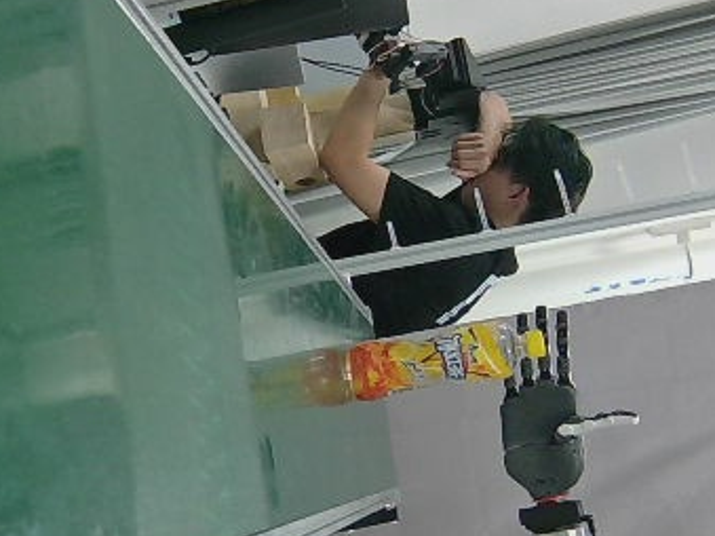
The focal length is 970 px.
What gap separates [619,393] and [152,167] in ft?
4.613

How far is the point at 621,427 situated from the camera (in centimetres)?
170.6

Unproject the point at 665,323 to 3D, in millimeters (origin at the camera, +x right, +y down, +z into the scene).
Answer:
(532, 98, 1723)

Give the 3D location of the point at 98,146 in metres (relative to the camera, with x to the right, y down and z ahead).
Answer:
(-0.102, -0.048, 0.379)

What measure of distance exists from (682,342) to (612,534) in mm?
351

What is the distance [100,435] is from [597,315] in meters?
1.509

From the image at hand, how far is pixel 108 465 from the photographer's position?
327 millimetres

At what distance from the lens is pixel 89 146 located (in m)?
0.368

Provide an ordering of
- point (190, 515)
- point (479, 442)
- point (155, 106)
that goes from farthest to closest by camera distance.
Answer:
point (479, 442) → point (155, 106) → point (190, 515)

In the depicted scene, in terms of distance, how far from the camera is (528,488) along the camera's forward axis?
138.5 cm

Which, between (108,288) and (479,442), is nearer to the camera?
(108,288)

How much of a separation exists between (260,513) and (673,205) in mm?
1401

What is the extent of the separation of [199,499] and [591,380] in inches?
54.65

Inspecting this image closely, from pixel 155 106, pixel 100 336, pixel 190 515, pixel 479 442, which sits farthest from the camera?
pixel 479 442

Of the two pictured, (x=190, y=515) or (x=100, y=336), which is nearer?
(x=100, y=336)

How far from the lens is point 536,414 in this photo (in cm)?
140.0

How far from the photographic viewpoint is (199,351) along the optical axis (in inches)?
18.62

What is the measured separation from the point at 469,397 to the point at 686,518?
413 mm

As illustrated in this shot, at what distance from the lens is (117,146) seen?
1.316 ft

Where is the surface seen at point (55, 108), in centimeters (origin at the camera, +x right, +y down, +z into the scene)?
(-10.6, -5.6, 33.9)

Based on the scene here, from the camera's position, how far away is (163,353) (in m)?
0.413

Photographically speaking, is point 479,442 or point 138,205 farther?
point 479,442

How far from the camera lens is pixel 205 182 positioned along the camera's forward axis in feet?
1.854
